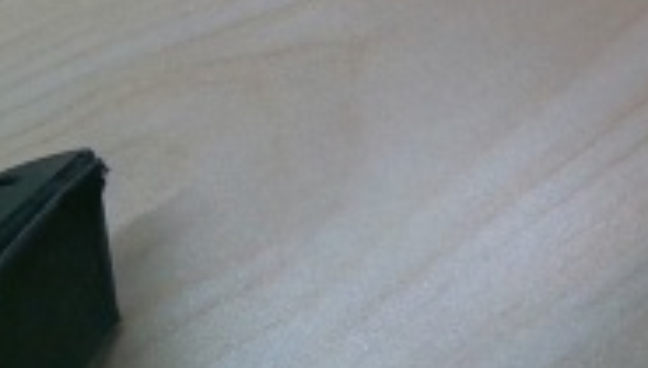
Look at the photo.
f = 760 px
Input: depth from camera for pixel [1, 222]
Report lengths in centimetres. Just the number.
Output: 7.3
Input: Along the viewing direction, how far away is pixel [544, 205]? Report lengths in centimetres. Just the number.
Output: 10.3
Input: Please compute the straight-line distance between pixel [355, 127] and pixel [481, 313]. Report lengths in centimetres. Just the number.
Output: 3.2
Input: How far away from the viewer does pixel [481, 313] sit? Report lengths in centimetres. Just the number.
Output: 9.8
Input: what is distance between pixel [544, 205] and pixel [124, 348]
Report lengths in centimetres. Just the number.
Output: 5.8
